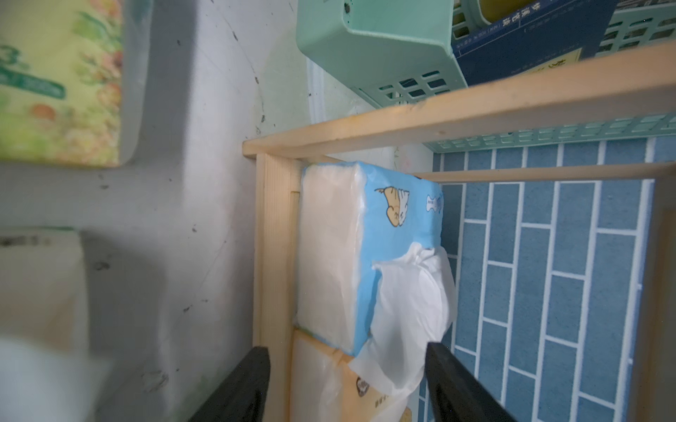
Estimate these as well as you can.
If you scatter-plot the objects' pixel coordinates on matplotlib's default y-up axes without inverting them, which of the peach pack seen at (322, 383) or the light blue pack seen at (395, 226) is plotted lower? the light blue pack
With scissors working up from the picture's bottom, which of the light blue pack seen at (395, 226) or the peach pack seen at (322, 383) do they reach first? the peach pack
